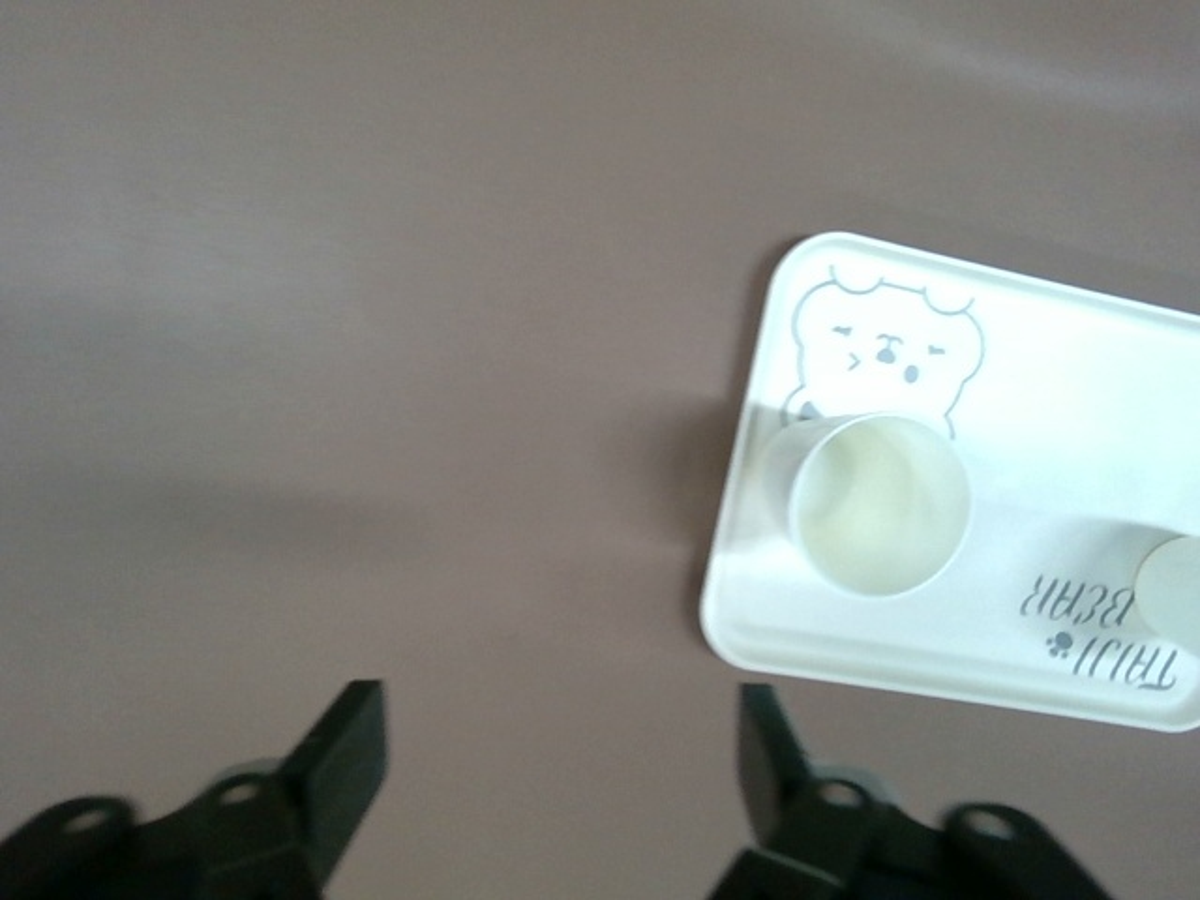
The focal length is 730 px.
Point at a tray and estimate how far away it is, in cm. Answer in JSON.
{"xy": [824, 636], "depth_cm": 37.8}
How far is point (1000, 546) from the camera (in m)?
0.385
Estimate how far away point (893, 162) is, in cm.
35.6
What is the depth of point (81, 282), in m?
0.328
